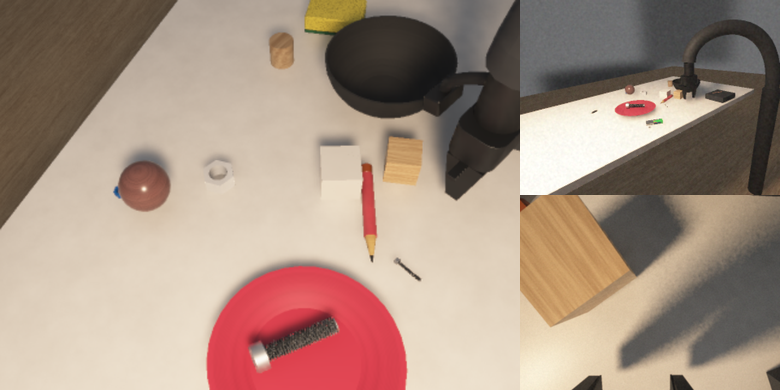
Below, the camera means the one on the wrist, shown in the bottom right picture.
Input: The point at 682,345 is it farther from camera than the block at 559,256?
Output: yes
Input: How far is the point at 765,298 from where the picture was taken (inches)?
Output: 4.3 inches
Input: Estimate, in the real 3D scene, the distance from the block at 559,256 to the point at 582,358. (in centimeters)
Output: 7.8 centimeters
